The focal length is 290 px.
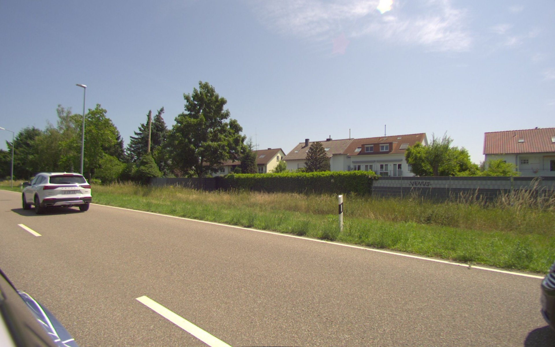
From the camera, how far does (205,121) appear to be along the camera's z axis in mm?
25036

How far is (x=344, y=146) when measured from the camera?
53756 mm

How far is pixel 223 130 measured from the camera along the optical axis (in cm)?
2640

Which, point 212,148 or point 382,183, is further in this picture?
point 212,148

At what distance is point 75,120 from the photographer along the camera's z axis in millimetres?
44695

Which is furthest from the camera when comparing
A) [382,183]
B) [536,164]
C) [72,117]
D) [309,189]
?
[72,117]

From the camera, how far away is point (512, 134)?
40.2 metres

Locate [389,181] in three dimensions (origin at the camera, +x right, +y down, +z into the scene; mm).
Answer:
(7132, 555, 17622)

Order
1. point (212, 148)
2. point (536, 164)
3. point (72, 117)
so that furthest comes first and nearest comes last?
point (72, 117)
point (536, 164)
point (212, 148)

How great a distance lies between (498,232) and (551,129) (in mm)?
43649

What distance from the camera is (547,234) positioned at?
7.35m

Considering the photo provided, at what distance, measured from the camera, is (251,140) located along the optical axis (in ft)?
107

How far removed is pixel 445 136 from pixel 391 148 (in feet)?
91.1

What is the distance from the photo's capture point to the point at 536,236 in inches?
286

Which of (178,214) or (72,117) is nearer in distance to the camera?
(178,214)

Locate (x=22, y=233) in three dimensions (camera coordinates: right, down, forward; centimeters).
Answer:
(-726, 171, 837)

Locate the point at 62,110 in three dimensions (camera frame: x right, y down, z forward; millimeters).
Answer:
(-34534, -9788, 47205)

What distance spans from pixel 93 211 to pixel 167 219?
3703mm

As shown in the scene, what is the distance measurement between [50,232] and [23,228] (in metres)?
1.72

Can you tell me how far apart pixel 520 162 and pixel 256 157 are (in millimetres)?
33861

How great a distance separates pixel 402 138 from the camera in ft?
160

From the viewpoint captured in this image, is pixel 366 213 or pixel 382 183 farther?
pixel 382 183

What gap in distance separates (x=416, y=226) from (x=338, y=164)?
43322 mm
